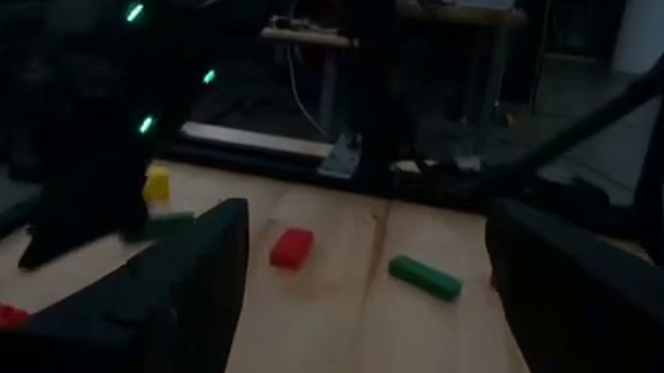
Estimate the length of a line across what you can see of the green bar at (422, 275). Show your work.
True size ≈ 7.7 cm
Opposite edges: (392, 261), (459, 293)
Apparent size = √((459 − 392)² + (293 − 261)²) = 74 px
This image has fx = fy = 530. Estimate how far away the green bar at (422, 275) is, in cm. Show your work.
Depth = focal length × true size ÷ apparent size = 530 × 7.7 ÷ 74 = 55.1 cm
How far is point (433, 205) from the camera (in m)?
0.739
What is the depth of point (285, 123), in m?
3.506
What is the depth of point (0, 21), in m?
3.286
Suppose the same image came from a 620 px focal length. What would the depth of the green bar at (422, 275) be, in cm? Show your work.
Depth = focal length × true size ÷ apparent size = 620 × 7.7 ÷ 74 = 64.5 cm
